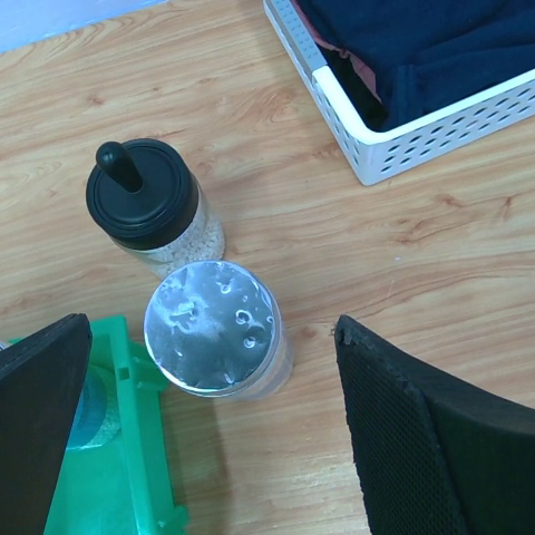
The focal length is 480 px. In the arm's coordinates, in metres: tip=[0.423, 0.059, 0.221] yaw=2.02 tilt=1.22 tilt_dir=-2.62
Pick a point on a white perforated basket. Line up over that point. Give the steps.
White perforated basket: at (382, 153)
Where the gripper would land: (235, 354)
Error right in the picture: about 0.081 m
Error up in the picture: about 0.141 m
Picture right, in the arm's axes = (cos(yaw), sin(yaw)) = (cos(2.02), sin(2.02)) = (-0.434, 0.901)
Picture up, in the arm's axes = (-sin(yaw), cos(yaw)) = (-0.901, -0.434)
Move = error right * picture right + error up * picture up = 0.081 * (-0.434, 0.901) + 0.141 * (-0.901, -0.434) = (-0.162, 0.012) m
New position = tip + move = (0.423, 0.059) + (-0.162, 0.012) = (0.261, 0.071) m
Distance to move = sqrt((-0.162)^2 + 0.012^2) = 0.162 m
Already lined up (within 0.02 m)? 0.162 >= 0.02, so no
